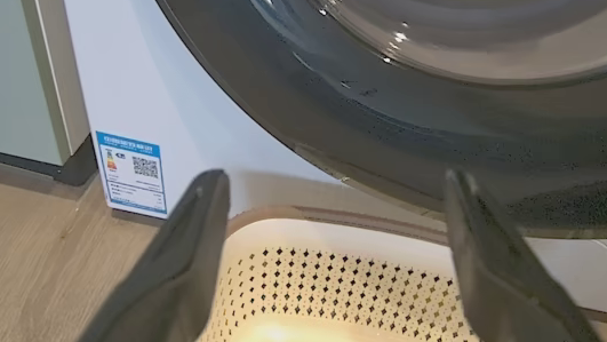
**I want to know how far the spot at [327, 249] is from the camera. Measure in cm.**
52.4 cm

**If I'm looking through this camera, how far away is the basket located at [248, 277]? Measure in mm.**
539 mm

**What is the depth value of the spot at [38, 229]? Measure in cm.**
66.9 cm

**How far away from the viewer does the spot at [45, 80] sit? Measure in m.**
0.524 m

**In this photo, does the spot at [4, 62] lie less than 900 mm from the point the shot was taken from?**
yes

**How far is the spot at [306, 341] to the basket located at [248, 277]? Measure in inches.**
3.7 in

